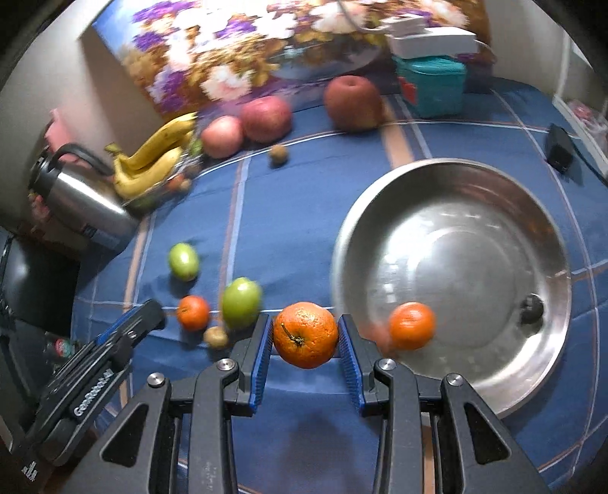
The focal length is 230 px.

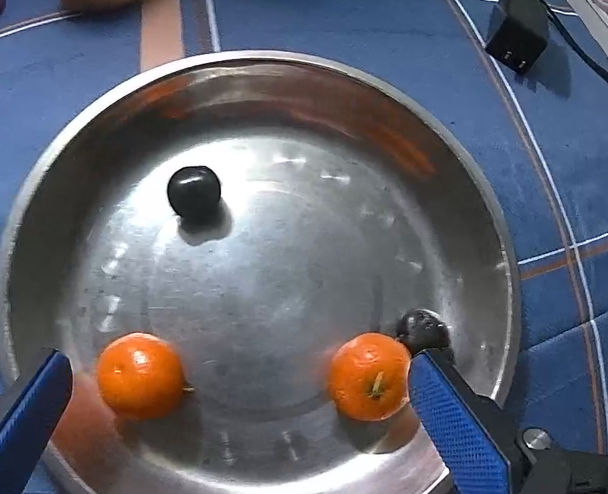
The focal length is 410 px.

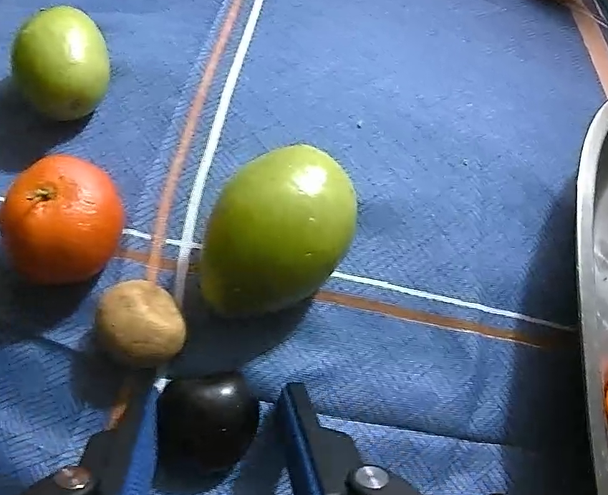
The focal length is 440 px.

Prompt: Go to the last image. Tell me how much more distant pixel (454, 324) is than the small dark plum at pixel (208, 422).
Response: Around 3.4cm, I think.

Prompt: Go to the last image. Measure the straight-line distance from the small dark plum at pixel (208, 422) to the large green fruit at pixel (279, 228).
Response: Best guess: 5.3cm.

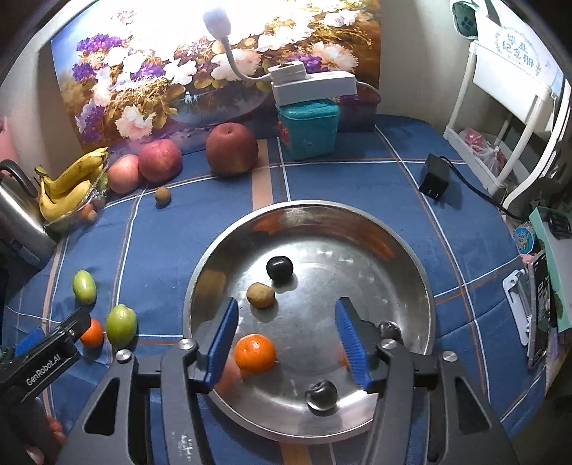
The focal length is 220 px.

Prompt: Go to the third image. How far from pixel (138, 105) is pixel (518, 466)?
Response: 19.0cm

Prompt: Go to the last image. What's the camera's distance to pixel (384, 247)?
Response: About 21.2cm from the camera.

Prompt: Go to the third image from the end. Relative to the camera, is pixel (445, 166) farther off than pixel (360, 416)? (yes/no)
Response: yes

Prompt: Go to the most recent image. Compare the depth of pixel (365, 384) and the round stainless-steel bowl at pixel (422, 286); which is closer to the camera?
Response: The closer one is pixel (365, 384).

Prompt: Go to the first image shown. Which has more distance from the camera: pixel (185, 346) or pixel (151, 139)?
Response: Pixel (151, 139), it's more distant.

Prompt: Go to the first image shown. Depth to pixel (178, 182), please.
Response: Maybe 32.0cm.

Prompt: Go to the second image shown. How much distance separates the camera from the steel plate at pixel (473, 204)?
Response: That's 18.6cm.

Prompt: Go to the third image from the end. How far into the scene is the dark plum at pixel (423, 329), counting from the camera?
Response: 17.2cm, roughly.

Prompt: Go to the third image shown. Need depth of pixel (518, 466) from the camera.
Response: Pixel (518, 466) sits about 12.5cm away.

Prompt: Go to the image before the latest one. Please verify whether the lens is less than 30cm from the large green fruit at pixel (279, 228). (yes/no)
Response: yes

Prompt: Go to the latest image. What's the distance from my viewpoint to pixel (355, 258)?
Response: 22.6cm.

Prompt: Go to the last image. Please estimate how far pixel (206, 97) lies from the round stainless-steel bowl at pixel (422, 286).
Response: My estimate is 38.8cm.

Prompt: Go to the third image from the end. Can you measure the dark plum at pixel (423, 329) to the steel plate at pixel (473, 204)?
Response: Roughly 6.4cm in a straight line.

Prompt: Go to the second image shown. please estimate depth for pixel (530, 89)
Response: About 25.6cm.

